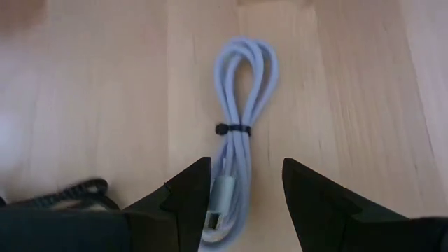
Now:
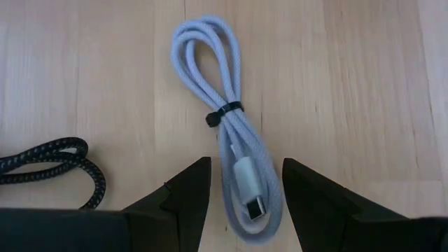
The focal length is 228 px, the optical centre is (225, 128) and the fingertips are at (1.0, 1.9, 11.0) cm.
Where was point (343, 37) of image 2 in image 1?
[342, 76]
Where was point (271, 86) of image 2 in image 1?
[276, 123]
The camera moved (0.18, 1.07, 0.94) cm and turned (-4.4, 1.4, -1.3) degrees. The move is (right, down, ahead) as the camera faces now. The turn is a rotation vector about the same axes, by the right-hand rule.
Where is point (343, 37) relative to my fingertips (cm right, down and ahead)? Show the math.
In image 1: (342, 76)
Lens distortion: small
With the camera's turn undone = (342, 76) rotated by (4.4, -1.4, 1.3) degrees = (339, 61)
Parallax in y = 61 - 37 = 24 px
Pixels from centre = 61 - 128 = -67 px
Depth = (focal length × move down - pixels from centre × move ahead) / parallax = (228 × 1.07 - (-67) × 0.94) / 24 = (243.96 - (-62.98)) / 24 = 306.94 / 24 = 12.8 cm
Right of the camera = (x - centre x) × depth / focal length = (343 - 225) × 12.8 / 228 = 6.6 cm
Down from the camera = (y - centre y) × depth / focal length = (37 - 128) × 12.8 / 228 = -5.1 cm
From the fingertips = (right, down, depth) - fingertips = (6.6, -5.1, 12.8) - (1.0, 1.9, 11.0) = (5.6, -7.0, 1.8) cm
Between the fingers? no
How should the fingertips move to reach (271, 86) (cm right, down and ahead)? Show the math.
In image 1: (276, 123)
Lens distortion: small
With the camera's turn undone = (276, 123) rotated by (4.4, -1.4, 1.3) degrees = (271, 107)
Parallax in y = 107 - 86 = 21 px
Pixels from centre = 107 - 128 = -21 px
Depth = (focal length × move down - pixels from centre × move ahead) / parallax = (228 × 1.07 - (-21) × 0.94) / 21 = (243.96 - (-19.74)) / 21 = 263.7 / 21 = 12.6 cm
Right of the camera = (x - centre x) × depth / focal length = (271 - 225) × 12.6 / 228 = 2.5 cm
Down from the camera = (y - centre y) × depth / focal length = (86 - 128) × 12.6 / 228 = -2.3 cm
From the fingertips = (right, down, depth) - fingertips = (2.5, -2.3, 12.6) - (1.0, 1.9, 11.0) = (1.5, -4.2, 1.6) cm
Between the fingers? no
